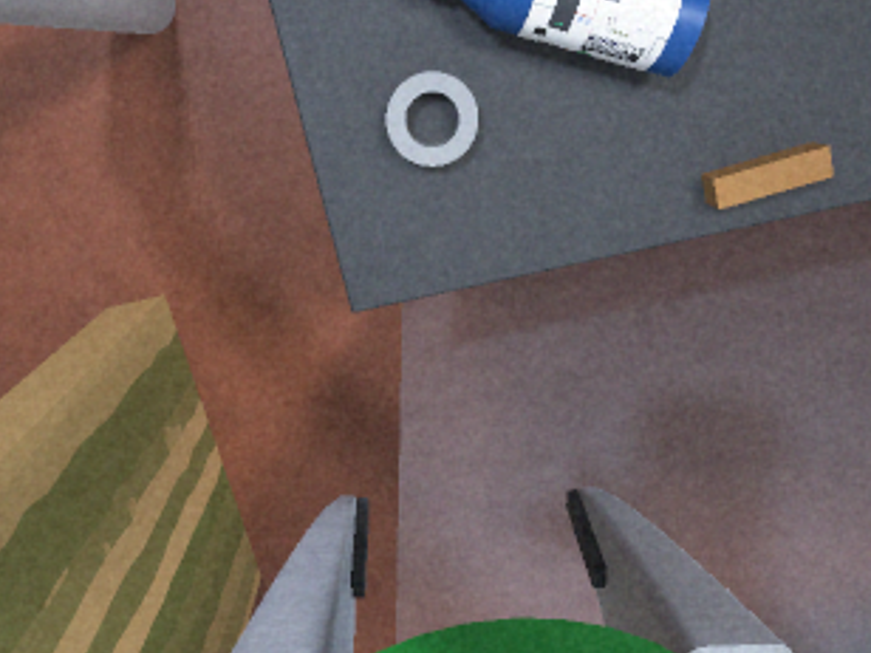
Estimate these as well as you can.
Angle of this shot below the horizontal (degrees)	70°
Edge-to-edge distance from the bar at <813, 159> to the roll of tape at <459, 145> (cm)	14.5 centimeters
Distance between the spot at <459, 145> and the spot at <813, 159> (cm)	21.0 centimeters
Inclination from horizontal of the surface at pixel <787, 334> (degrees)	90°
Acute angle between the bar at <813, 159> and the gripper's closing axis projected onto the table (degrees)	15°
